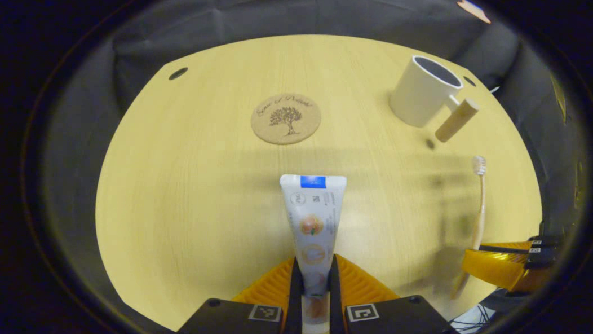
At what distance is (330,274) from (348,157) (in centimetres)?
14.7

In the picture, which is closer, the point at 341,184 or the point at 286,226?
the point at 341,184

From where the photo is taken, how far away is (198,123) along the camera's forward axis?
0.794 ft

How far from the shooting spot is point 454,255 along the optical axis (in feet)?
0.452

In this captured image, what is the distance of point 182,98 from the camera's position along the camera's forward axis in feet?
0.936

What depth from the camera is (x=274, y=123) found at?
0.231 meters

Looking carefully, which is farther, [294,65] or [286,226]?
[294,65]

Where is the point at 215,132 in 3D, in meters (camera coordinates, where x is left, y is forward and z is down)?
(0.113, 0.229, -0.054)

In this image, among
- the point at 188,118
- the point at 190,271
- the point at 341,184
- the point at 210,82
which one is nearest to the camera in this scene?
the point at 341,184

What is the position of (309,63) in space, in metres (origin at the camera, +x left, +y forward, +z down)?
(-0.021, 0.324, -0.249)

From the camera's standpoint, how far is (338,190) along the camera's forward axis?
0.090 m

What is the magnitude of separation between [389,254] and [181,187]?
0.848 feet

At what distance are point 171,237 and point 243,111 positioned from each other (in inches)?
8.42

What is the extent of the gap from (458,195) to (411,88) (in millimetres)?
181

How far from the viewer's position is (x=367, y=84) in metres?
0.281

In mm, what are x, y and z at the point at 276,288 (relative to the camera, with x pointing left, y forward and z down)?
(15, 86, 83)

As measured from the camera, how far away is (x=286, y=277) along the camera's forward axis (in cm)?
10.1

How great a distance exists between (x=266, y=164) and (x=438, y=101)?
0.773 feet

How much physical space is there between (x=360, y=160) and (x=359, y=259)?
0.414 feet

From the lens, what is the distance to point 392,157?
8.04 inches

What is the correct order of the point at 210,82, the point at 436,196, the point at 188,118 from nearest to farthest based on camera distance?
the point at 436,196, the point at 188,118, the point at 210,82

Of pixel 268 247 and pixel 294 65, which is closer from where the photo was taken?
pixel 268 247

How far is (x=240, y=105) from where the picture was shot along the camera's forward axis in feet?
0.834
